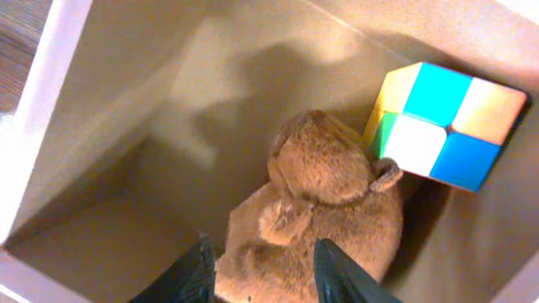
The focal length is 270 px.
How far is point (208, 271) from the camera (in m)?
0.086
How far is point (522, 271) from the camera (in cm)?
9.9
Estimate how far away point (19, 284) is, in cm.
11.8
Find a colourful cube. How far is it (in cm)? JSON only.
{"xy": [442, 119], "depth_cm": 12.7}
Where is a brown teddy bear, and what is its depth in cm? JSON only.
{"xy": [330, 197], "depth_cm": 12.5}
